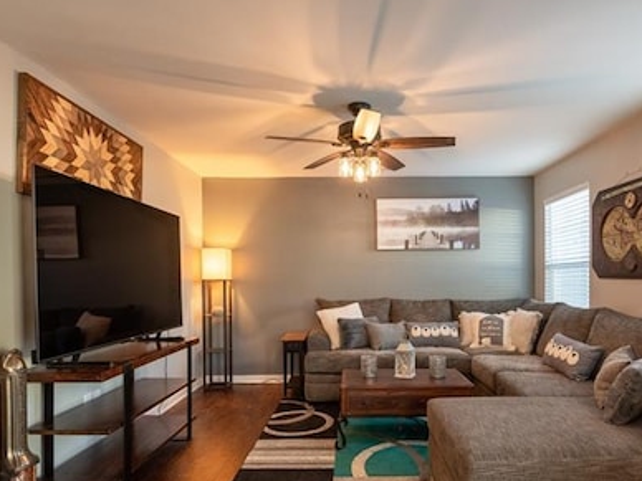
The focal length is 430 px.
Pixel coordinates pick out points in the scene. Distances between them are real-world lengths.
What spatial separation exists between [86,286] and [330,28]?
180 centimetres

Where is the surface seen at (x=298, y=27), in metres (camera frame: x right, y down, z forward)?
(-0.09, -0.98, 2.11)

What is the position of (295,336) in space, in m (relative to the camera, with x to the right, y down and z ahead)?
(-0.25, 1.01, 4.40)

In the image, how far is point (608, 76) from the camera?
2.53 m

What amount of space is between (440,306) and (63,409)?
142 inches

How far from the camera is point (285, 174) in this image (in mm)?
5001

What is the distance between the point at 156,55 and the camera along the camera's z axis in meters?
2.43

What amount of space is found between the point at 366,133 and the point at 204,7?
1102 millimetres

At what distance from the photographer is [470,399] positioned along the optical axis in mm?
2268

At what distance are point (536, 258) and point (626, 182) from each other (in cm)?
175

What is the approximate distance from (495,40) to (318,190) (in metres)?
3.07

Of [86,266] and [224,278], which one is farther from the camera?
[224,278]

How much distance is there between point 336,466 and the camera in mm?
2545

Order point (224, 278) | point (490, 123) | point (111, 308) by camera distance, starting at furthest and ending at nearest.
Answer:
point (224, 278) → point (490, 123) → point (111, 308)

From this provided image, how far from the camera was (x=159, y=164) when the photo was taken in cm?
408

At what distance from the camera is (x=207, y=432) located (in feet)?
10.8

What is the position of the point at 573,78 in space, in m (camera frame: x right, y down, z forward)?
(1.52, -0.96, 2.56)

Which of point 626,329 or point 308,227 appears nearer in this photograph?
point 626,329

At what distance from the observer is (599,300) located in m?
3.59

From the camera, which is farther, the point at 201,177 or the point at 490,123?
the point at 201,177

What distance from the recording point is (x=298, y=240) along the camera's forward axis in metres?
5.07

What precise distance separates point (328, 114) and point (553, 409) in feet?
7.71

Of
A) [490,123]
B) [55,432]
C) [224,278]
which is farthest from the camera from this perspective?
[224,278]
